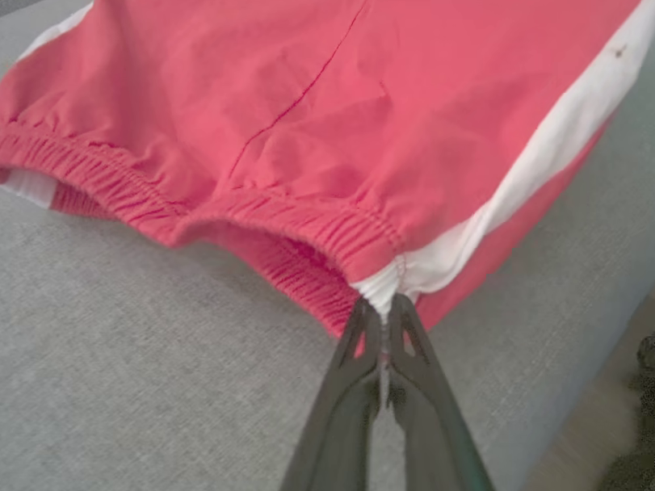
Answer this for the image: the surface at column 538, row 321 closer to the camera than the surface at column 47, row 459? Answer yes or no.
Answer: no
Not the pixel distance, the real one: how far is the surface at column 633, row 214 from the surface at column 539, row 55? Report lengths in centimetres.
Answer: 11.3 cm
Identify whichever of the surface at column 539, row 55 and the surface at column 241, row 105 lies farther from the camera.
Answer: the surface at column 241, row 105
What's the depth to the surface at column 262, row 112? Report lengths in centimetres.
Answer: 20.3 cm
